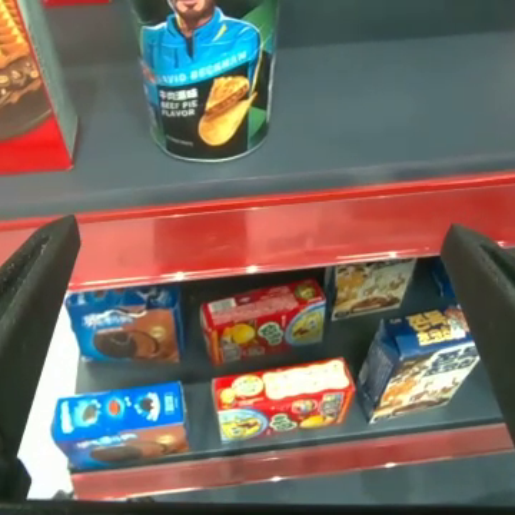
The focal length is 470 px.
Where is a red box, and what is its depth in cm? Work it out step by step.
Location: (275, 401)
Endpoints: (218, 411), (354, 388)
Span in the image = sqrt((354 - 218)^2 + (411 - 388)^2) = 138 px
True span ≈ 14.0 cm
Distance from the camera = focal length * true span / span in the image = 470 * 14.0 / 138 = 47.7 cm
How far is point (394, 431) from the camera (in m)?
0.517
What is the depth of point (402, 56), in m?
0.301
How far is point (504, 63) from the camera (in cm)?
29.5
